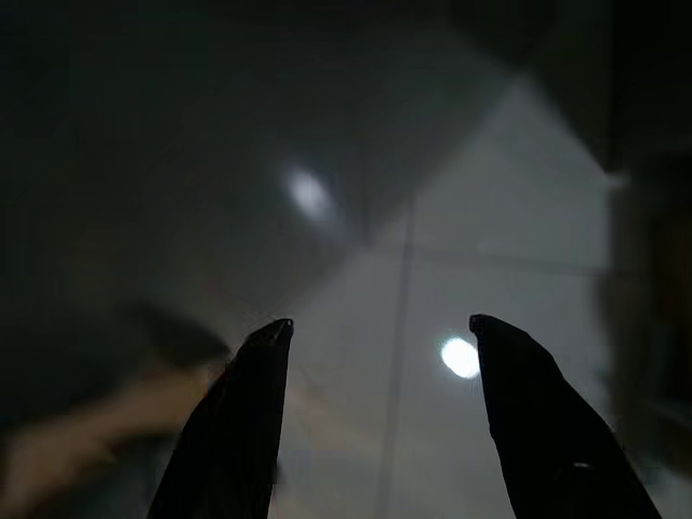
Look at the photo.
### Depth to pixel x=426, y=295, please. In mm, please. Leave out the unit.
755

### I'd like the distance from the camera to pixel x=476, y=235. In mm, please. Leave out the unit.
788

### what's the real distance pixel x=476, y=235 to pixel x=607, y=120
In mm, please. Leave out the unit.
346

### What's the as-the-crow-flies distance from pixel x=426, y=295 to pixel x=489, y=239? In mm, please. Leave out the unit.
159

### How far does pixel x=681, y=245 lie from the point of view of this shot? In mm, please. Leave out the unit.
729

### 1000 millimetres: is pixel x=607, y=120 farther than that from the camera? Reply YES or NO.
NO

